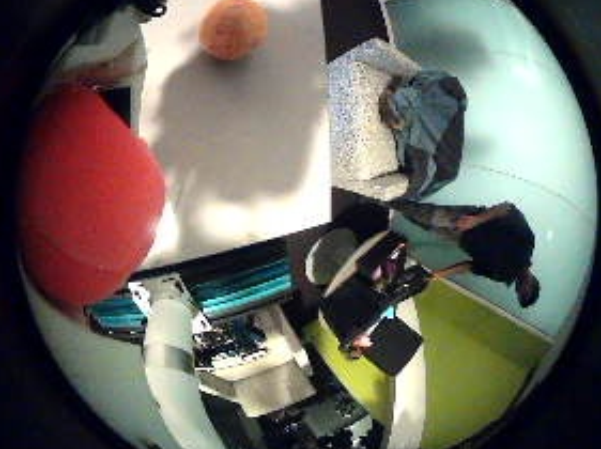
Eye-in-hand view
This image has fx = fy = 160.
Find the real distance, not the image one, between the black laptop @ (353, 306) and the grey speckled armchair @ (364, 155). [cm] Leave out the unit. 78.2
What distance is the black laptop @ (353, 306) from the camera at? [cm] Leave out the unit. 73.2
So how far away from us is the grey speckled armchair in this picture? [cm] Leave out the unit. 75.5
